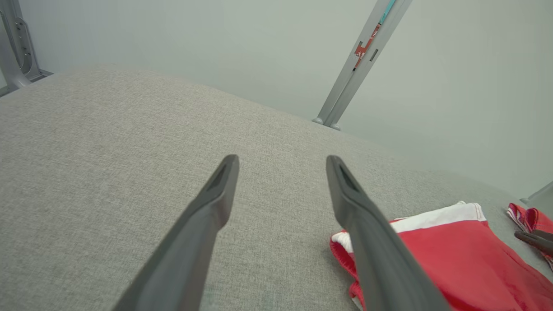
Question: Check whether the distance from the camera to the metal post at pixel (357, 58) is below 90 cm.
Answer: Yes.

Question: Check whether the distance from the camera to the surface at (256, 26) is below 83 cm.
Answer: Yes.

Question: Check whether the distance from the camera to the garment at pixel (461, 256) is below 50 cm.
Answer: Yes.

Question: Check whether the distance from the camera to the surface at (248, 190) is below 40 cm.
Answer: Yes.

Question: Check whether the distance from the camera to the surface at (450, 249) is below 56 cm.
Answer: Yes.

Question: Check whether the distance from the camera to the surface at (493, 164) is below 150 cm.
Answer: Yes.

